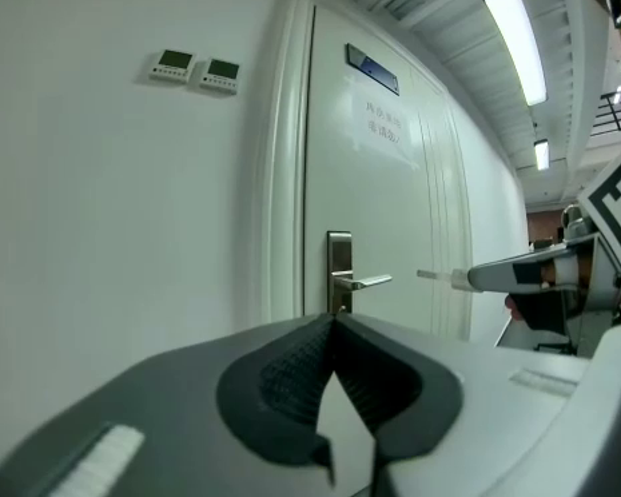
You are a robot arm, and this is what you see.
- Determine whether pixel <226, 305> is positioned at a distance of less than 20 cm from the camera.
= No
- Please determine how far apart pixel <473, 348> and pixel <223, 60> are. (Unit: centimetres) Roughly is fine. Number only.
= 58
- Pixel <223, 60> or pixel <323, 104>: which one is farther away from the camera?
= pixel <323, 104>
